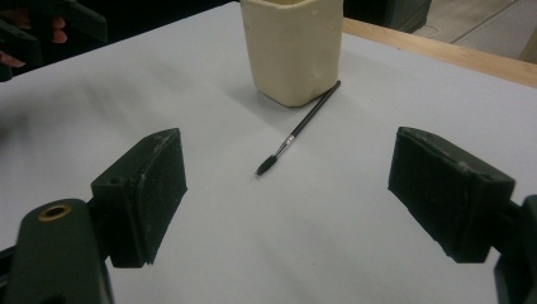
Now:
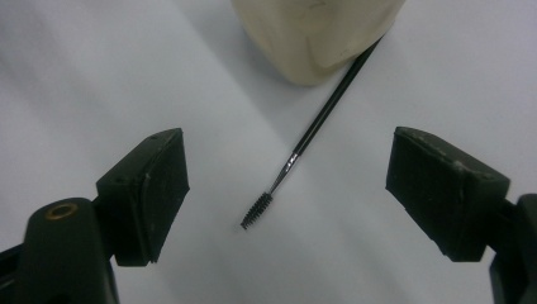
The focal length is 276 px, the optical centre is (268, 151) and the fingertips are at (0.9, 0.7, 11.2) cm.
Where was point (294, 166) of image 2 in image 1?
[290, 145]
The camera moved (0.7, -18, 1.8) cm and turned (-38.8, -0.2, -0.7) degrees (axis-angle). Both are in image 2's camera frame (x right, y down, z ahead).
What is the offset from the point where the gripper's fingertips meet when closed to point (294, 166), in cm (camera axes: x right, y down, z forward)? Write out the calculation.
Same point in image 1: (290, 145)
Lens distortion: small
Corrected for the turn = (290, 145) rotated by (38.8, 0.2, 0.7) degrees = (299, -81)
Disparity in y = -81 - 166 = -247 px
Pixels from centre = -81 - 151 = -232 px
Depth = (focal length * move down - pixels from centre * move ahead) / disparity = (276 * (-18) - (-232) * 1.8) / (-247) = (-4968 - (-417.6)) / (-247) = -4550.4 / (-247) = 18.4 cm
Right of the camera = (x - centre x) * depth / focal length = (294 - 268) * 18.4 / 276 = 1.7 cm
Down from the camera = (y - centre y) * depth / focal length = (166 - 151) * 18.4 / 276 = 1.0 cm
Offset = (right, down, depth) - fingertips = (1.7, 1.0, 18.4) - (0.9, 0.7, 11.2) = (0.8, 0.3, 7.2) cm
Is that point where the fingertips would close? no
